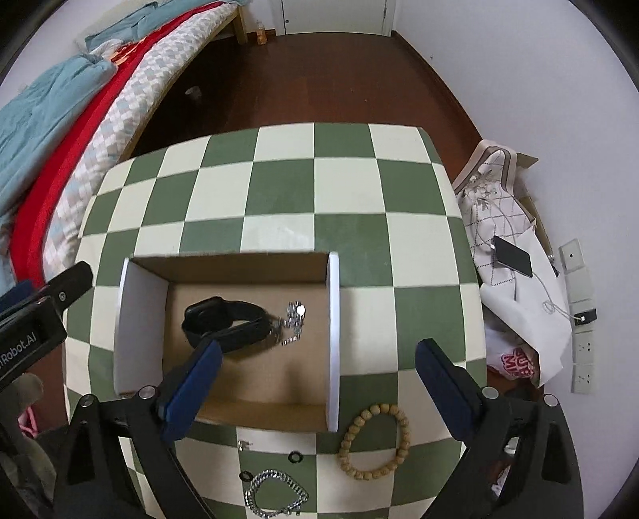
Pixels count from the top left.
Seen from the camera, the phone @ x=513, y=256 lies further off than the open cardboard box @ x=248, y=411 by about 31 cm.
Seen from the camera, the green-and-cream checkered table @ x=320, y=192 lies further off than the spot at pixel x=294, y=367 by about 5 cm.
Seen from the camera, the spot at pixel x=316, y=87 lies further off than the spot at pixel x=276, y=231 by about 72 cm.
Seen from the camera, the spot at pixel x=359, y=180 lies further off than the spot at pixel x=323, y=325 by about 5 cm.
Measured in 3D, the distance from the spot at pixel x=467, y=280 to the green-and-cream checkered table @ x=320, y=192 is 19 cm.
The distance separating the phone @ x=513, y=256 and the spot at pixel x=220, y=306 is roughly 65 cm.
